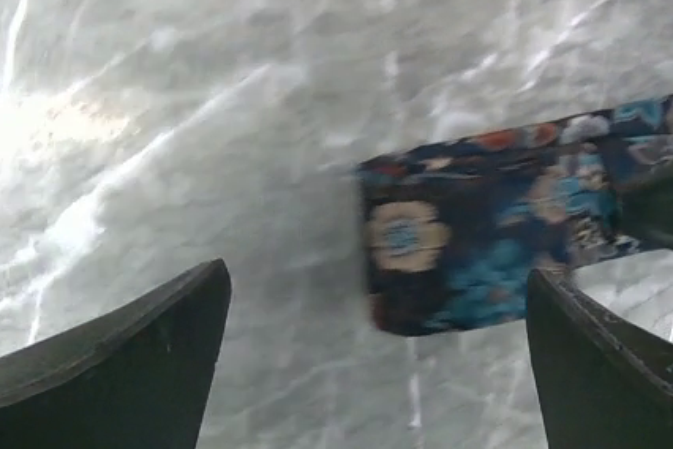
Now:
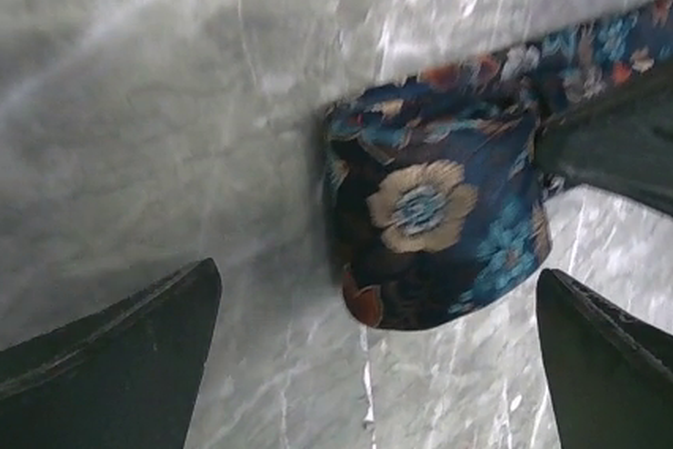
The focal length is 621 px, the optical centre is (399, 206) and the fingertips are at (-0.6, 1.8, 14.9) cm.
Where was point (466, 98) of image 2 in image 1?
[516, 157]
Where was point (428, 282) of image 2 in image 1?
[408, 297]
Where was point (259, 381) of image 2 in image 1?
[312, 364]
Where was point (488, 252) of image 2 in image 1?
[465, 283]
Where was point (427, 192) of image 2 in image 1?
[403, 224]
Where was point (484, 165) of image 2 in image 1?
[462, 209]
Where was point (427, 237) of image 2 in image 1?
[402, 260]
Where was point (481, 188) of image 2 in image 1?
[456, 228]
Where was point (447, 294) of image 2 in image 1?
[421, 310]
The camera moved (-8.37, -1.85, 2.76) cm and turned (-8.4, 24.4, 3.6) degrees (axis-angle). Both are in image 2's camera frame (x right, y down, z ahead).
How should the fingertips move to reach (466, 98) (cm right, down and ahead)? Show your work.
In image 1: (516, 157)
Lens distortion: small
Without the rotation = (516, 157) rotated by (8.4, -24.4, -3.6) degrees = (240, 62)
Disparity in x = 240 − 466 = -226 px
Pixels from centre = 240 − 399 = -159 px
Depth = (focal length × move right − pixels from centre × move ahead) ÷ disparity = (621 × (-8.37) − (-159) × 2.76) ÷ (-226) = (-5197.77 − (-438.84)) ÷ (-226) = -4758.93 ÷ (-226) = 21.1 cm
Right of the camera = (x − centre x) × depth ÷ focal length = (466 − 399) × 21.1 ÷ 621 = 2.3 cm
Down from the camera = (y − centre y) × depth ÷ focal length = (98 − 206) × 21.1 ÷ 621 = -3.7 cm
From the fingertips = (right, down, depth) − fingertips = (2.3, -3.7, 21.1) − (-0.6, 1.8, 14.9) = (2.9, -5.5, 6.2) cm
Between the fingers? no
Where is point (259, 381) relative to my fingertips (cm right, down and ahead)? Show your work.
In image 1: (312, 364)
Lens distortion: small
Without the rotation = (312, 364) rotated by (8.4, -24.4, -3.6) degrees = (22, 301)
Disparity in x = 22 − 259 = -237 px
Pixels from centre = 22 − 399 = -377 px
Depth = (focal length × move right − pixels from centre × move ahead) ÷ disparity = (621 × (-8.37) − (-377) × 2.76) ÷ (-237) = (-5197.77 − (-1040.52)) ÷ (-237) = -4157.25 ÷ (-237) = 17.5 cm
Right of the camera = (x − centre x) × depth ÷ focal length = (259 − 399) × 17.5 ÷ 621 = -3.9 cm
Down from the camera = (y − centre y) × depth ÷ focal length = (381 − 206) × 17.5 ÷ 621 = 4.9 cm
From the fingertips = (right, down, depth) − fingertips = (-3.9, 4.9, 17.5) − (-0.6, 1.8, 14.9) = (-3.3, 3.1, 2.6) cm
Between the fingers? no
